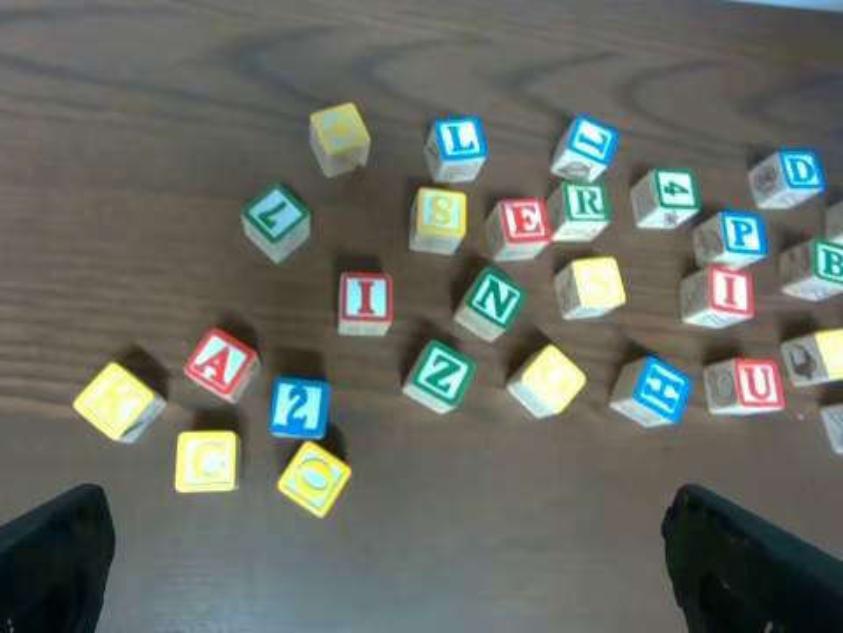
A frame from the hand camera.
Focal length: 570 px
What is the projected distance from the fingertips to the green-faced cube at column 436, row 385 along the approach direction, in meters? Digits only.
0.202
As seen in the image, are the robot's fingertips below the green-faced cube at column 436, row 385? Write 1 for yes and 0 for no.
1
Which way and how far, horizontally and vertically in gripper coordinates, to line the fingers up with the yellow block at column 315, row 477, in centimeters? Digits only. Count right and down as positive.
[-3.6, 13.6]
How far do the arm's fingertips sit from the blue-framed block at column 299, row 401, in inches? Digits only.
8.6
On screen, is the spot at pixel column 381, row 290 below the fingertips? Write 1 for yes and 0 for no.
0
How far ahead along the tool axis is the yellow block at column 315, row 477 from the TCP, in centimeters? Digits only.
16.2
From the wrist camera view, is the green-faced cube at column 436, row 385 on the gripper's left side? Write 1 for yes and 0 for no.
0
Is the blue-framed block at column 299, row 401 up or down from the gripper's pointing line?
down
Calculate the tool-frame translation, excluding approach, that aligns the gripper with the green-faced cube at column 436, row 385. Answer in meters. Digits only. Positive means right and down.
[0.030, 0.104]
